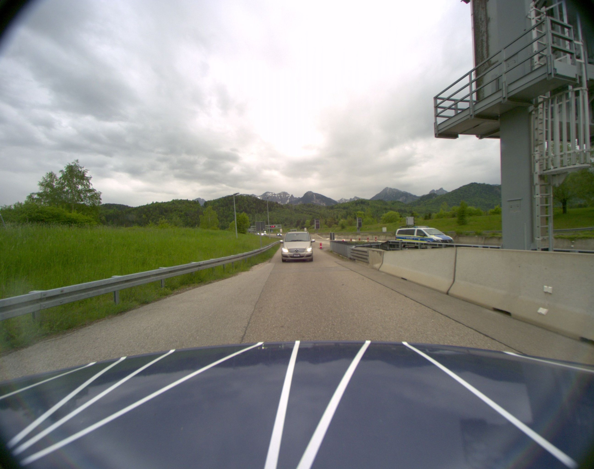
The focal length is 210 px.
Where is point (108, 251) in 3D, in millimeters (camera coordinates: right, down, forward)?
(-7845, 615, 8603)

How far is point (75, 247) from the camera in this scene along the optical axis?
7.06 metres

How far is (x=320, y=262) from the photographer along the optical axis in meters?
12.8

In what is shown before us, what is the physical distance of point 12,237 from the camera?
26.9 ft

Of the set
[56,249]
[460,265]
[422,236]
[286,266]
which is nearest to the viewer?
[460,265]

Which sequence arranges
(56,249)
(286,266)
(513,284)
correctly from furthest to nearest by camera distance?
(286,266)
(56,249)
(513,284)

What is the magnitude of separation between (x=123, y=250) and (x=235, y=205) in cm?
1754

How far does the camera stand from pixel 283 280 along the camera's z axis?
793 centimetres

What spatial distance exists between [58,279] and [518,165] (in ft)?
40.0

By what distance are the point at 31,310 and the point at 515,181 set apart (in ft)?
35.7

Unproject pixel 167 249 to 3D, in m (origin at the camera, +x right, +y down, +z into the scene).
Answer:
(-6.82, 0.67, 10.89)

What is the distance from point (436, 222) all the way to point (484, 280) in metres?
61.9

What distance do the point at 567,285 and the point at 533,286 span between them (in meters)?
0.43

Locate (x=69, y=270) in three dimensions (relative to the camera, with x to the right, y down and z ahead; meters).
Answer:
(-7.02, 1.04, 6.40)

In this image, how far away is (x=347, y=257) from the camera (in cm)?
1395

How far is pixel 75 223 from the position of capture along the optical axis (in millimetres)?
17155

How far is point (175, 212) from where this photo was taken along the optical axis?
120 feet

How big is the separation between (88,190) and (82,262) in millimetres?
34840

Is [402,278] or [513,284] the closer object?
[513,284]

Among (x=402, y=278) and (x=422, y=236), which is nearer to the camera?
(x=402, y=278)

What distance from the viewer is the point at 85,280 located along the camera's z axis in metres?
6.07

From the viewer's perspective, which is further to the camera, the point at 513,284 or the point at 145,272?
the point at 145,272

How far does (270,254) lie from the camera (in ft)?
56.1
